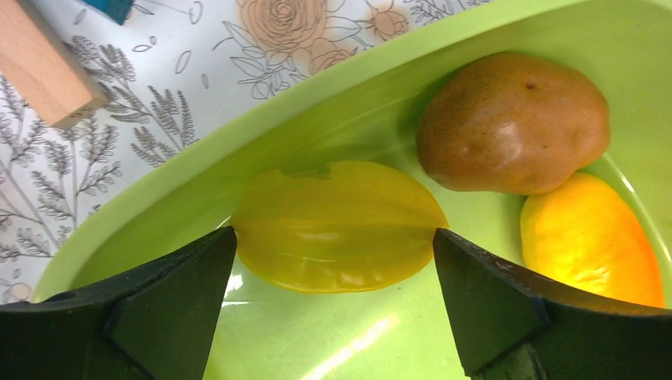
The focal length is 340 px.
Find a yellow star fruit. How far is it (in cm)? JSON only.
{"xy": [336, 225], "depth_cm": 13.8}
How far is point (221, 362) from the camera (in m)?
0.188
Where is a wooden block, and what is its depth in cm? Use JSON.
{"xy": [43, 71], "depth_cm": 14.7}
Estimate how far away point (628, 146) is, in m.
0.171
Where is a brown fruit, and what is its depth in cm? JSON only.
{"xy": [515, 123], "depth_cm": 14.3}
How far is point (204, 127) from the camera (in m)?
0.174
